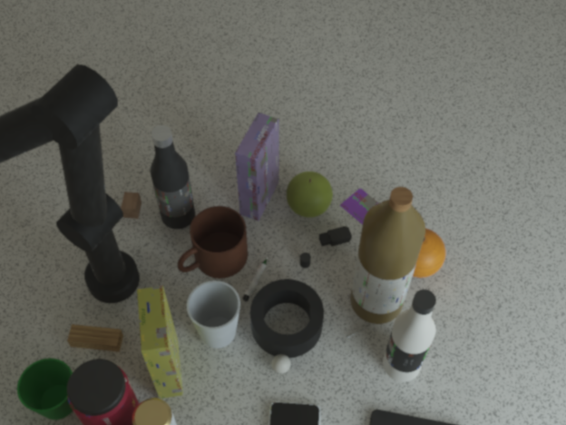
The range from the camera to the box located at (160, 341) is 1.1 m.
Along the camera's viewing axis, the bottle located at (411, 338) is 1.1 m out.
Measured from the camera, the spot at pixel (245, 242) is 1.3 m away.
